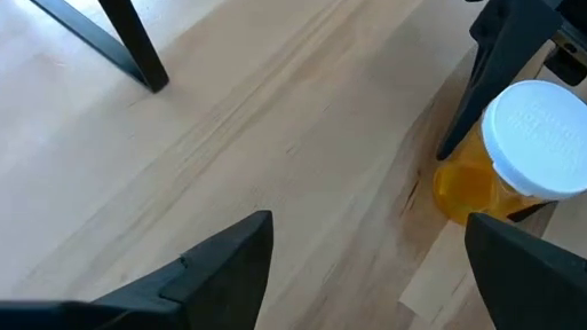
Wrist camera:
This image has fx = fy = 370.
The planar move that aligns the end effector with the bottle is 5.2 cm to the right and 1.5 cm up.
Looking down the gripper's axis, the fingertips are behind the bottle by 2.1 cm.
